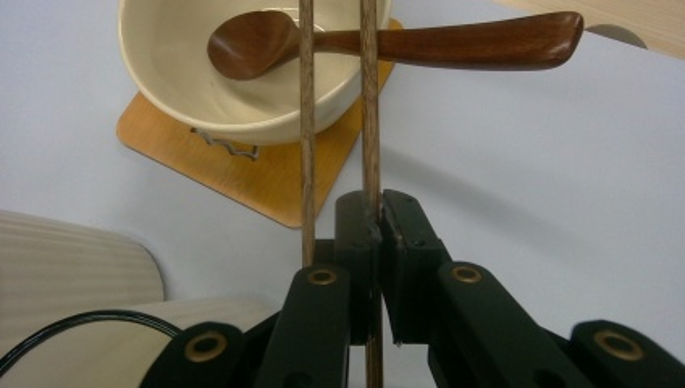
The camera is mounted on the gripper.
Input: i need the depth for the point at 317,301
(in cm)
Output: 6 cm
Input: i need the depth for the point at 71,240
(in cm)
Output: 15 cm
Input: i need the depth for the point at 84,335
(in cm)
Output: 10 cm
Input: i need the depth for the point at 525,97
(in cm)
Output: 20 cm
Input: i need the depth for the point at 567,199
(in cm)
Output: 18 cm
Input: i need the depth for the point at 445,306
(in cm)
Output: 7 cm
Input: Depth to the point at 512,133, please. (in cm)
Output: 19 cm
